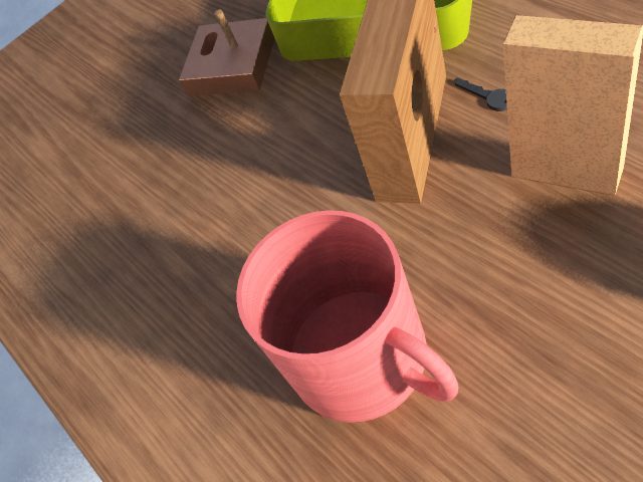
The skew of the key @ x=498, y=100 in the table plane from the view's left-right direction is 36 deg.
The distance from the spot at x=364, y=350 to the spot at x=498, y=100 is 26 centimetres.
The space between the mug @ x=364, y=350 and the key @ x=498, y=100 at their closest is 17 centimetres.
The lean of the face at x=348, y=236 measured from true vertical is 0 deg.
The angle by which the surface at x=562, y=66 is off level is 90 deg.
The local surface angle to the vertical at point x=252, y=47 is 90 deg.
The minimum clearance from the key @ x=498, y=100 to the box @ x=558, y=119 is 4 centimetres.
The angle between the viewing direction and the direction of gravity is 37 deg.
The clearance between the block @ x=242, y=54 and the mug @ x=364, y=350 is 23 centimetres.
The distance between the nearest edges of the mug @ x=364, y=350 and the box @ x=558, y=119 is 12 centimetres.
